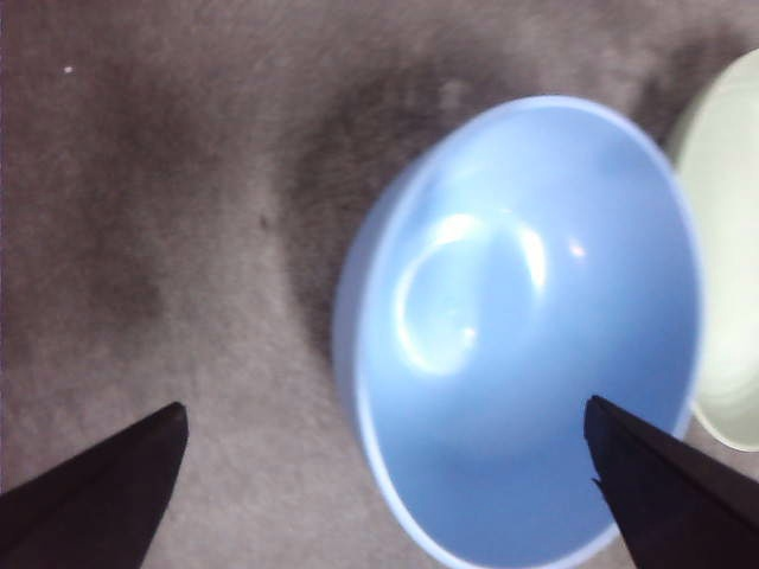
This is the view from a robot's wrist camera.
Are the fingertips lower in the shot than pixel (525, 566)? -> no
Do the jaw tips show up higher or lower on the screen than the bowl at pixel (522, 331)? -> lower
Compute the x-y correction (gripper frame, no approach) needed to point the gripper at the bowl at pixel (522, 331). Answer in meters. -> right: 0.052 / down: 0.021
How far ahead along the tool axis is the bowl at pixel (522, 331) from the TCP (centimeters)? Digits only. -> 8.9
